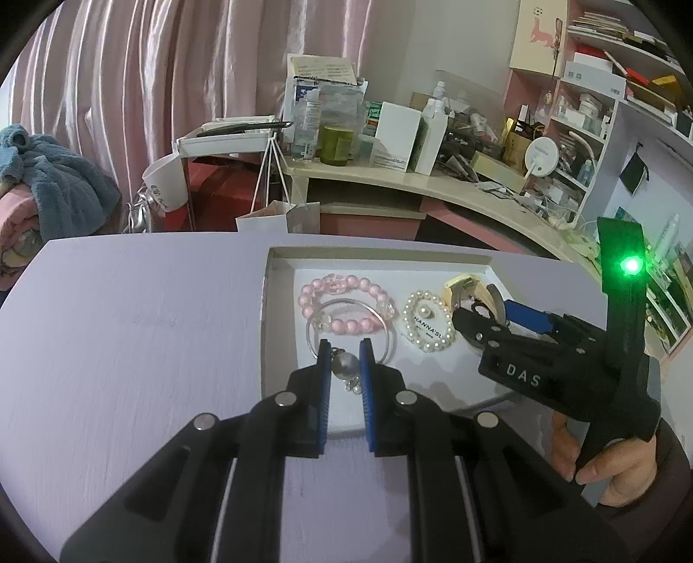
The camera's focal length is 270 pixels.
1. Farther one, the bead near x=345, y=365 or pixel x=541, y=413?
pixel x=541, y=413
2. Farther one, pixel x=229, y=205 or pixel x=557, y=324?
pixel x=229, y=205
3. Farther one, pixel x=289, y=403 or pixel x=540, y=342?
pixel x=540, y=342
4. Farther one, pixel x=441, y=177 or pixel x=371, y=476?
pixel x=441, y=177
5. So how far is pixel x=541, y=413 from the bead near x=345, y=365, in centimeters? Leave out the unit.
22.3
